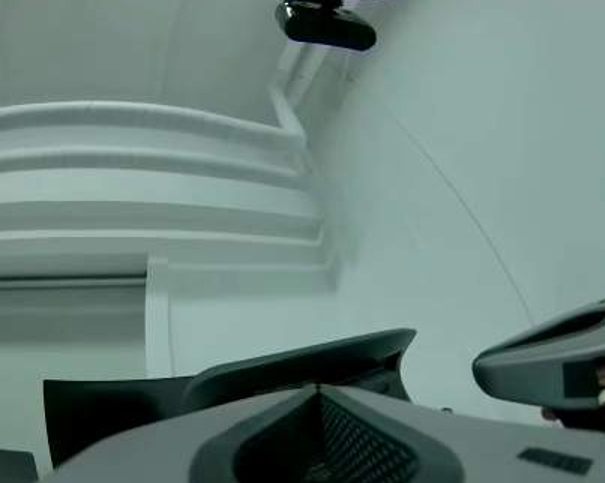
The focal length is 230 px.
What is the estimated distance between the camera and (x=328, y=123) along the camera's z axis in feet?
4.889

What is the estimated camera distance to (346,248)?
1297 millimetres

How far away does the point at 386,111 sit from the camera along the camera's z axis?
3.544ft

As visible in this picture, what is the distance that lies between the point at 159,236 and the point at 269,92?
3.499 feet

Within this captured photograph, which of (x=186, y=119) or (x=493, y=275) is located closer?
(x=493, y=275)

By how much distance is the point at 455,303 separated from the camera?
0.754 metres

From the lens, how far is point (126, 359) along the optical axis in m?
0.793

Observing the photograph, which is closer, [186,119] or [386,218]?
[186,119]

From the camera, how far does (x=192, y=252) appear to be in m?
1.058

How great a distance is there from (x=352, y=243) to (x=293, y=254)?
0.342 meters

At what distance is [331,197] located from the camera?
1.436m

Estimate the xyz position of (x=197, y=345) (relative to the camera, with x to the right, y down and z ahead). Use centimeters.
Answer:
(-44.2, 42.2, 83.0)

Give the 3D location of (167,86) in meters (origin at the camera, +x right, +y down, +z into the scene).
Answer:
(-1.012, -1.200, 1.446)

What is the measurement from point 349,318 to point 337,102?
1387 millimetres

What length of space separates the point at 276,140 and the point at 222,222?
1.648 feet

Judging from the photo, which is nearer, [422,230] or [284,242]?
[422,230]

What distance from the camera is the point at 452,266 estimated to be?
0.783 m

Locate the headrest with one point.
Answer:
[282,369]
